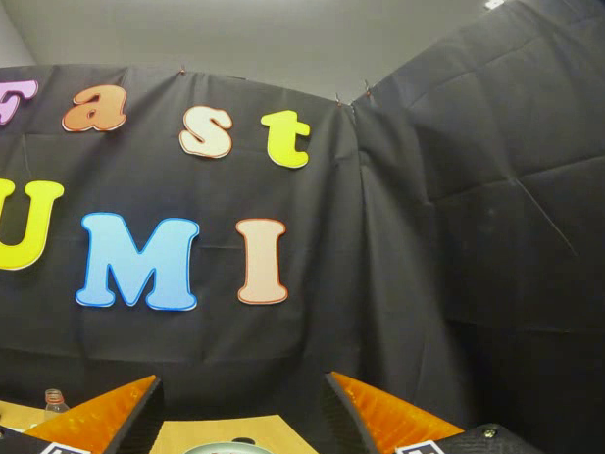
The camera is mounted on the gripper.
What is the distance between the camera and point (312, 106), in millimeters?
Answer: 1340 millimeters from the camera.
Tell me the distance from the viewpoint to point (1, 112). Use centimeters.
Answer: That's 68 centimeters.
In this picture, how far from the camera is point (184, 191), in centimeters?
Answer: Roughly 96 centimeters.
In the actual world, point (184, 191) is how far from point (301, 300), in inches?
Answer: I'd say 22 inches.
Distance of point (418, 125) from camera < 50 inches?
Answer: yes
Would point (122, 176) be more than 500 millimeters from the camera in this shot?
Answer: yes
